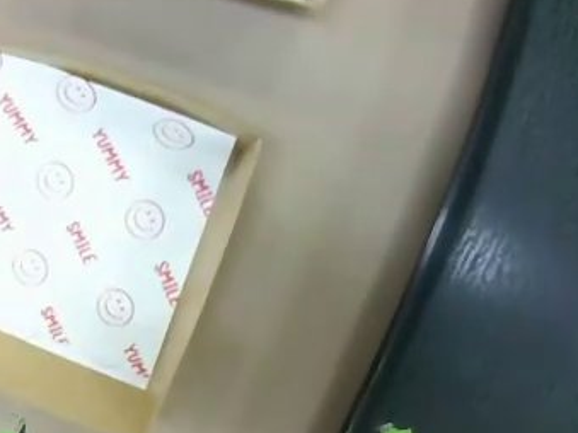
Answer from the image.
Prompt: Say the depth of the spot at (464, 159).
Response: 9.5 inches

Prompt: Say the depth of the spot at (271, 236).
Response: 10.7 inches

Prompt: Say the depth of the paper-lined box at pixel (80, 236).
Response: 10.6 inches

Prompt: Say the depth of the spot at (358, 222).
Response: 10.7 inches

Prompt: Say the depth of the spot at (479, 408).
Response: 10.8 inches

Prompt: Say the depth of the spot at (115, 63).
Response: 10.4 inches

